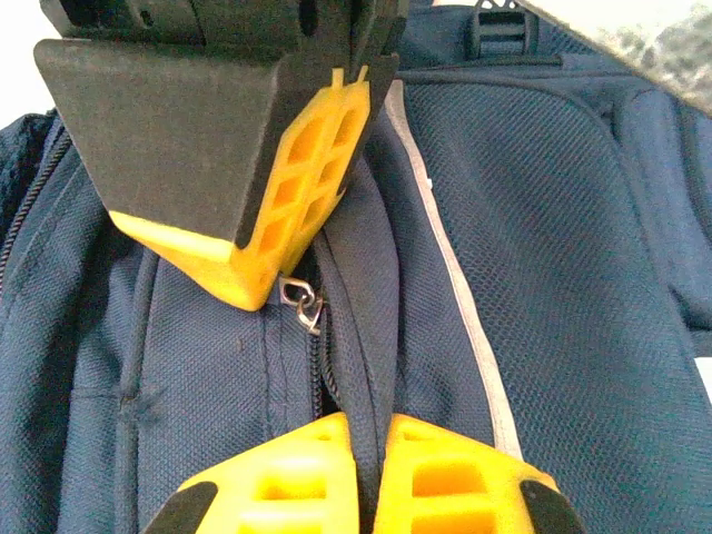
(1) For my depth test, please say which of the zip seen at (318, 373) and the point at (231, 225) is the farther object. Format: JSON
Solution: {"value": "zip seen at (318, 373)"}
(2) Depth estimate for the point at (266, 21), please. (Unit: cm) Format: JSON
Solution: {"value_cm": 6.5}
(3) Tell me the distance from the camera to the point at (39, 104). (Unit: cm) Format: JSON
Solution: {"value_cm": 19.4}
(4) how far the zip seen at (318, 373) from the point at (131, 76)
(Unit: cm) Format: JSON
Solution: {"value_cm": 7.1}
